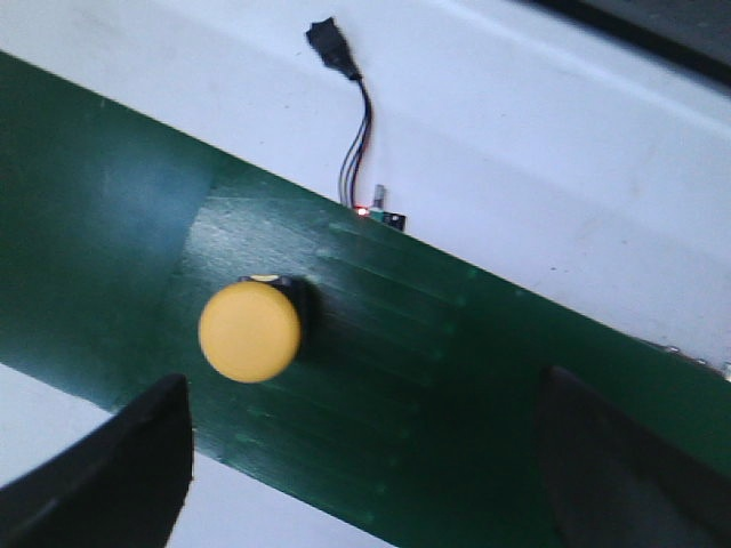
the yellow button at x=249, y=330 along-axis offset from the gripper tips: 71 millimetres
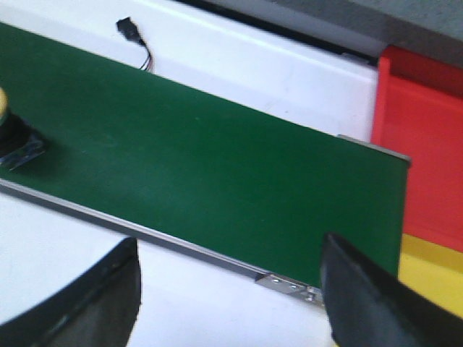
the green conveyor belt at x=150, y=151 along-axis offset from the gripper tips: 206 millimetres
